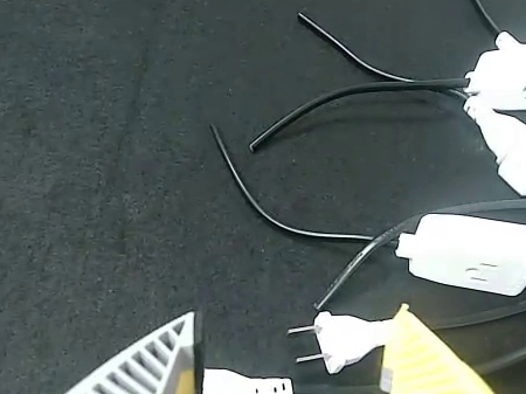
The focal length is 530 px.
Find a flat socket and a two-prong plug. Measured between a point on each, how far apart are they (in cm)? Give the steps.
Flat socket: at (480, 254), depth: about 22.0 cm
Two-prong plug: at (341, 340), depth: about 21.4 cm
Gap across the image: about 6.8 cm
Depth gap = 22.0 - 21.4 = 0.6 cm
Total distance = sqrt(gap across the image^2 + depth gap^2) = sqrt(6.8^2 + 0.6^2) = 6.8 cm
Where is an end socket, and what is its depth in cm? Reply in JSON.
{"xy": [523, 73], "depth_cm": 27.9}
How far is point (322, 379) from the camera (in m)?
0.217
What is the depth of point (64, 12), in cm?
32.9
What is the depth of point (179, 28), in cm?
32.5
